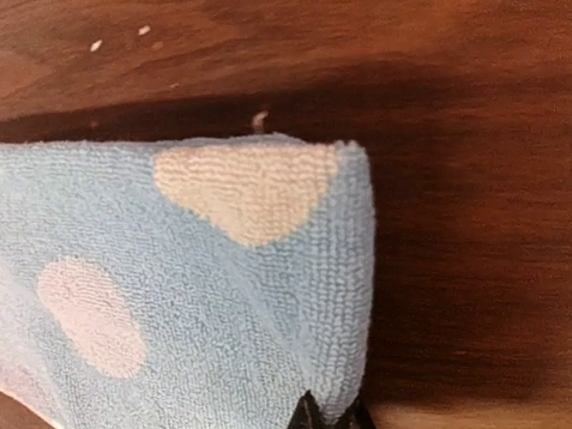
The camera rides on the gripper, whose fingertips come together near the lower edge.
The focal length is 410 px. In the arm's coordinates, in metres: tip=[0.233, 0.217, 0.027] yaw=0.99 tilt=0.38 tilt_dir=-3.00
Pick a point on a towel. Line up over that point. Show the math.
Towel: pixel (155, 292)
Spot straight below the gripper: (346, 375)
Gap right in the image ~ -0.052 m
Gap up in the image ~ 0.026 m
Image right, in the arm's axes = (cos(yaw), sin(yaw)) = (cos(0.99), sin(0.99)) = (0.549, 0.836)
Image up, in the arm's axes = (-sin(yaw), cos(yaw)) = (-0.836, 0.549)
Move = gap right * image right + gap up * image up = -0.052 * (0.549, 0.836) + 0.026 * (-0.836, 0.549) = (-0.050, -0.029) m
Goal = tip + move = (0.233, 0.217) + (-0.050, -0.029) = (0.183, 0.188) m
Distance to move = sqrt((-0.050)**2 + (-0.029)**2) = 0.058 m
Lined up to begin with (within 0.02 m)? 0.058 >= 0.02, so no
